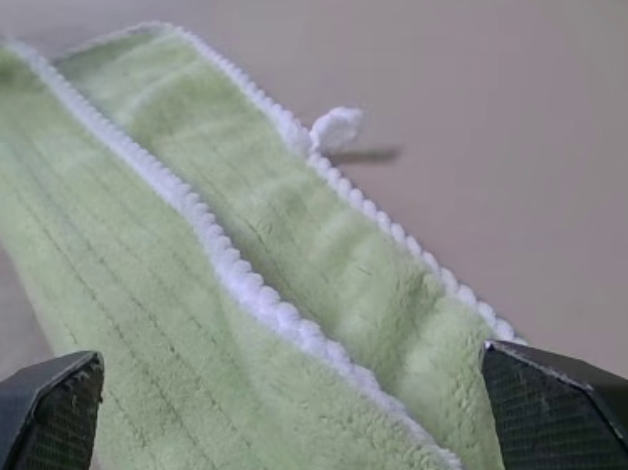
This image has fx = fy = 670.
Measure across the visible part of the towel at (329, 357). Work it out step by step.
True span ≈ 12.6 cm
Edges: (101, 460), (472, 294)
Span in the image = √((472 − 101)² + (460 − 294)²) = 406 px
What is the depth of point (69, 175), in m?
0.300
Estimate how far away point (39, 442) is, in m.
0.072
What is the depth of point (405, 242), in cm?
24.1
